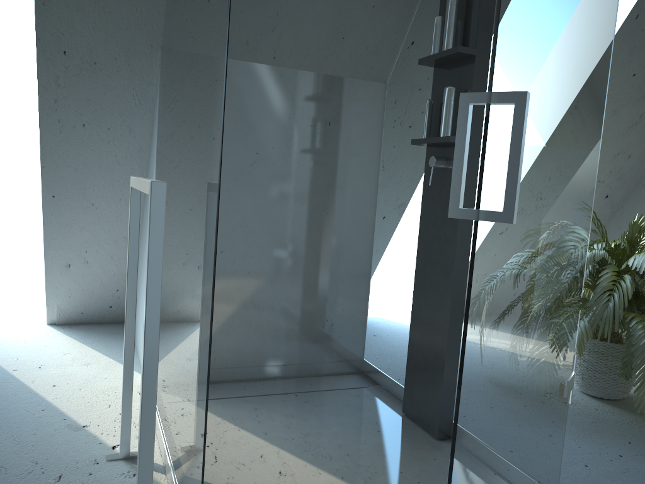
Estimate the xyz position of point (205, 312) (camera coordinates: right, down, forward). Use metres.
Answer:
(-0.25, 0.15, 1.20)

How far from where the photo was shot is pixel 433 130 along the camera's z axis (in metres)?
2.10

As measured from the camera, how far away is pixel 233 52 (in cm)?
228

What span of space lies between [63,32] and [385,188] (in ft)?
4.70

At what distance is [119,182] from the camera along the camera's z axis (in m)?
2.57

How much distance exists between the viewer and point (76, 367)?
247 cm

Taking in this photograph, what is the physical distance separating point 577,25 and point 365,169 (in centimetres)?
159

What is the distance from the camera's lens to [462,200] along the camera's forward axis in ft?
2.24

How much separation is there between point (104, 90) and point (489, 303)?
199cm

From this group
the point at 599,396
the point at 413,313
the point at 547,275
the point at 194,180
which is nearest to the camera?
the point at 547,275

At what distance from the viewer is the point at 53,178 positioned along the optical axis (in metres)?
2.46

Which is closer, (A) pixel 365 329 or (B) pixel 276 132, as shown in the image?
(B) pixel 276 132

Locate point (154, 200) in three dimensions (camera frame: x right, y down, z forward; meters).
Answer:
(-0.32, -0.08, 1.08)

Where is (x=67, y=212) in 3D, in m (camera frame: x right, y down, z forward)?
(-1.19, -0.14, 2.60)

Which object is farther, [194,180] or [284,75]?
[284,75]

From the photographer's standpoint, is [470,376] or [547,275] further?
[547,275]

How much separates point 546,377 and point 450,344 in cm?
81

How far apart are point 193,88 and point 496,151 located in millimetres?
977

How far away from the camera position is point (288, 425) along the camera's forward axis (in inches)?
81.1

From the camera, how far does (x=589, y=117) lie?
1252 millimetres

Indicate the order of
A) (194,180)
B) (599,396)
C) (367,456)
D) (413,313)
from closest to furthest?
(194,180)
(367,456)
(413,313)
(599,396)

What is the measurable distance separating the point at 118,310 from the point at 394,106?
1897 mm

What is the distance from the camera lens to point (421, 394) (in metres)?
2.12
